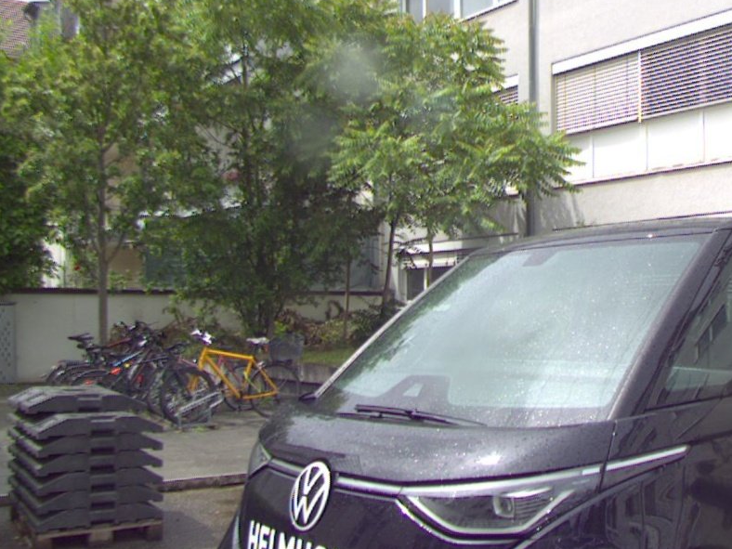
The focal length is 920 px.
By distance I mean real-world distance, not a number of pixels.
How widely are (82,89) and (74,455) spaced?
8.16 m

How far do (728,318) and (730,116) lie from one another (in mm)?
10058

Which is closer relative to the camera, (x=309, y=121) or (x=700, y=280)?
(x=700, y=280)

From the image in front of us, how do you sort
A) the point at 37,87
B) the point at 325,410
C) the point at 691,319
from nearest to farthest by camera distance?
1. the point at 691,319
2. the point at 325,410
3. the point at 37,87

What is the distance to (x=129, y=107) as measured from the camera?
14316mm

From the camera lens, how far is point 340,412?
11.2 feet

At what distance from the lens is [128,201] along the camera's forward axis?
14.3 meters

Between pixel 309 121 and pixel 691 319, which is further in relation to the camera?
pixel 309 121

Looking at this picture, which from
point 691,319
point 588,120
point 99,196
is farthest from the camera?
point 588,120

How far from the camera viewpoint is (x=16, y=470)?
6732 mm

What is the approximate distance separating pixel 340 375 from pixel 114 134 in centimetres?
1163

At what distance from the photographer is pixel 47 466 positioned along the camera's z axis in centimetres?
604

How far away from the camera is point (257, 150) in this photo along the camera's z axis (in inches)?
594

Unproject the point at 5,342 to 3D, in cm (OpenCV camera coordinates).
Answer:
(-644, 120, 1757)

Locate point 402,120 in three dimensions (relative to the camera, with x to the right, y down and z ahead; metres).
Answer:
(0.61, -2.33, 14.66)

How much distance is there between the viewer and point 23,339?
724 inches

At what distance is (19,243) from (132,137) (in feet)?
13.8

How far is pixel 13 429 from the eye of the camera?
689 cm

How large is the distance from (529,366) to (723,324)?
1.45 meters

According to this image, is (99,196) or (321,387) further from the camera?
(99,196)

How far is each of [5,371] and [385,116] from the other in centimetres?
846

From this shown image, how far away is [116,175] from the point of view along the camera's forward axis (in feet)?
46.5

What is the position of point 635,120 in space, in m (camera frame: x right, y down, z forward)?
(4.74, -2.61, 15.81)
